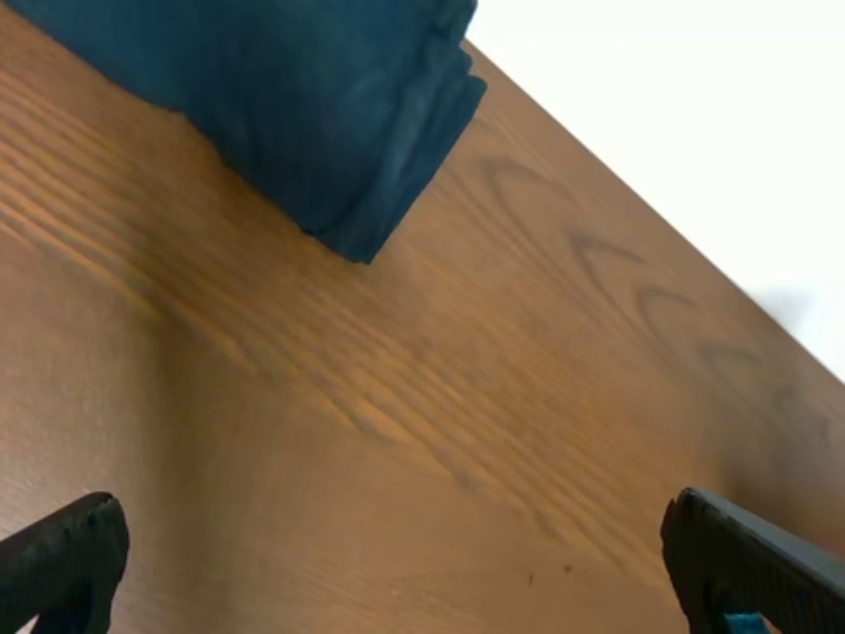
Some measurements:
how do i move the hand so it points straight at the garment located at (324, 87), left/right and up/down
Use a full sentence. Lining up the fingers on the garment located at (324, 87) means moving them 4.8 centimetres left and 4.3 centimetres up.
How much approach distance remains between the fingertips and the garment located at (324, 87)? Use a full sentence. In the gripper's forward direction, the gap from the tips to the garment located at (324, 87) measures 34.5 centimetres.
